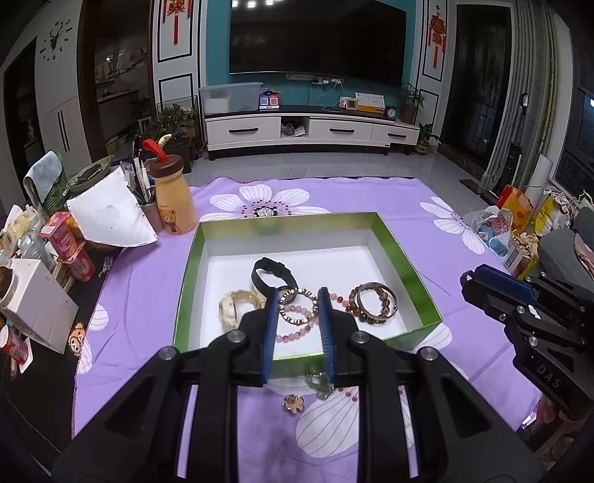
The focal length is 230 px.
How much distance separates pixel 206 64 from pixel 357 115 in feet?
4.588

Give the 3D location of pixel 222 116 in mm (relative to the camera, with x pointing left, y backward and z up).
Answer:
(565, -1513, 913)

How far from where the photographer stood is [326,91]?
182.9 cm

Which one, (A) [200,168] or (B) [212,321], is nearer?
(B) [212,321]

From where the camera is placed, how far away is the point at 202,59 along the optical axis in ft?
4.513

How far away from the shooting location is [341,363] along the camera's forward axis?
0.227 ft

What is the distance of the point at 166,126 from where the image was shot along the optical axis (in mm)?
1498

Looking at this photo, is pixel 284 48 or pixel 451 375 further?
pixel 284 48

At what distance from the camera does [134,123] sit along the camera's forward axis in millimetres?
2616

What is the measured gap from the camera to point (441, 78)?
1785 mm

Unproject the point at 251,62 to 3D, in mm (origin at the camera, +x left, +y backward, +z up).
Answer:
(382, -1476, 1446)

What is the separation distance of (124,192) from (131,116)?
11.666 ft

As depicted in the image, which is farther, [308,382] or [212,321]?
[212,321]

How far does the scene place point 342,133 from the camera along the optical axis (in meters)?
1.825

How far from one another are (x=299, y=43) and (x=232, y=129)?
0.979m

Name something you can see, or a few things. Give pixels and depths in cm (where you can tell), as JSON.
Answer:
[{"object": "studded ring bracelet", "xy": [298, 305]}, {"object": "black watch", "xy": [271, 275], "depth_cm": 33.3}, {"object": "white box", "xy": [35, 305]}, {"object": "brown bead bracelet", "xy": [373, 303]}, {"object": "cream watch", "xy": [236, 307]}, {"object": "paper sheet", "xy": [110, 216], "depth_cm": 32.1}]

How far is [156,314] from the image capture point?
262 mm

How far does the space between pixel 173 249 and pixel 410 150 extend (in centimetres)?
244.8
